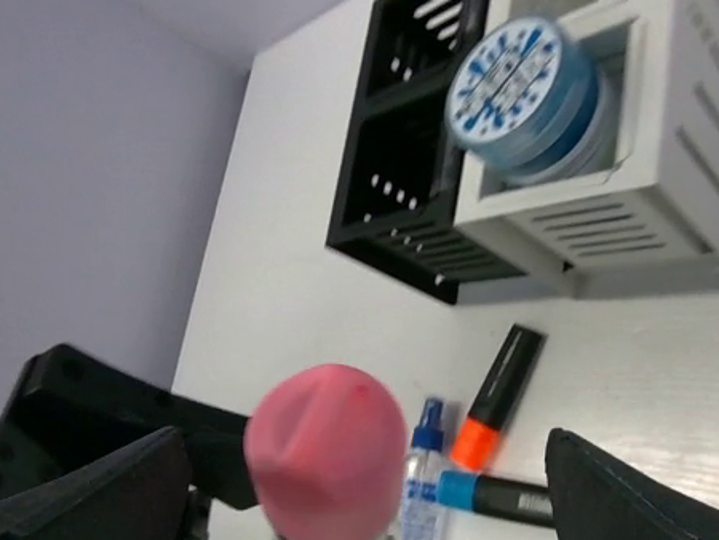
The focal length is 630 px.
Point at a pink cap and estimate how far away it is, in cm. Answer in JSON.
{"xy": [328, 449], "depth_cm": 16.1}
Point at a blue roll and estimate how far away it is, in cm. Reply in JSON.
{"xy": [521, 83], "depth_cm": 26.8}
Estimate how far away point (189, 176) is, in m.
0.877
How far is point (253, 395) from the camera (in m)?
0.661
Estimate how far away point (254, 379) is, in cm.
66.7
